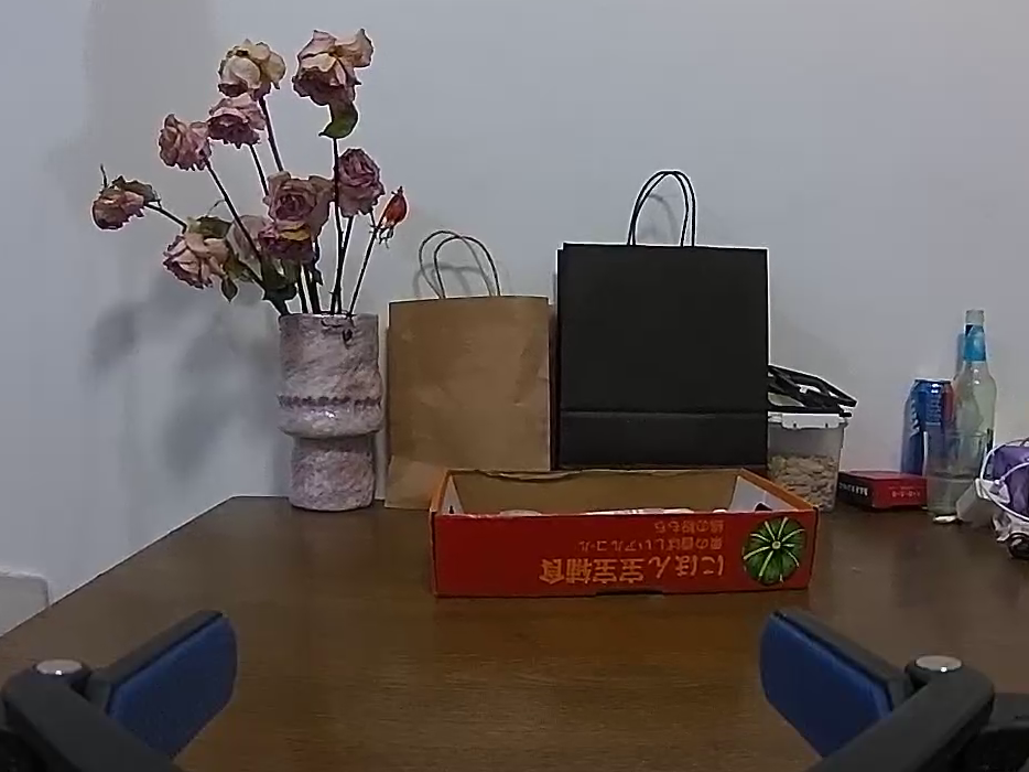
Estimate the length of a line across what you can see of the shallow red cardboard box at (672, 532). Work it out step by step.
Physical size ≈ 32.6 cm
Edges: (431, 534), (815, 531)
Apparent size = √((815 - 431)² + (534 - 531)²) = 384 px
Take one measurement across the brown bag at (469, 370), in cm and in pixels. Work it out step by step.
Physical size ≈ 20.7 cm
Edges: (387, 370), (548, 370)
Apparent size = 548 - 387 = 161 px
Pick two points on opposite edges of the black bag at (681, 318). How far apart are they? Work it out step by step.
Physical size ≈ 25.7 cm
Edges: (555, 320), (766, 318)
Apparent size = √((766 - 555)² + (320 - 318)²) = 211 px
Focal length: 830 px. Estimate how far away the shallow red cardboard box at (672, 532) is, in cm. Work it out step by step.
Distance = focal length × physical size / apparent size = 830 × 32.6 / 384 = 70.5 cm
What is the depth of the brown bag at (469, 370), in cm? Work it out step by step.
Distance = focal length × physical size / apparent size = 830 × 20.7 / 161 = 106.7 cm
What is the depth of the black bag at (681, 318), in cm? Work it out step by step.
Distance = focal length × physical size / apparent size = 830 × 25.7 / 211 = 101.1 cm
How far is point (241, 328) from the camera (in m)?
1.094
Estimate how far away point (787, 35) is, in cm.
103.0
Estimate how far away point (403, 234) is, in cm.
107.4
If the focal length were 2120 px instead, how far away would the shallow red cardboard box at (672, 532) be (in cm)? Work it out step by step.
Distance = focal length × physical size / apparent size = 2120 × 32.6 / 384 = 180.0 cm
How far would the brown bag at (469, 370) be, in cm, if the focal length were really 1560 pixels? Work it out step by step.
Distance = focal length × physical size / apparent size = 1560 × 20.7 / 161 = 200.6 cm
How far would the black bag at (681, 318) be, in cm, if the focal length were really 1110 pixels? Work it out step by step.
Distance = focal length × physical size / apparent size = 1110 × 25.7 / 211 = 135.2 cm
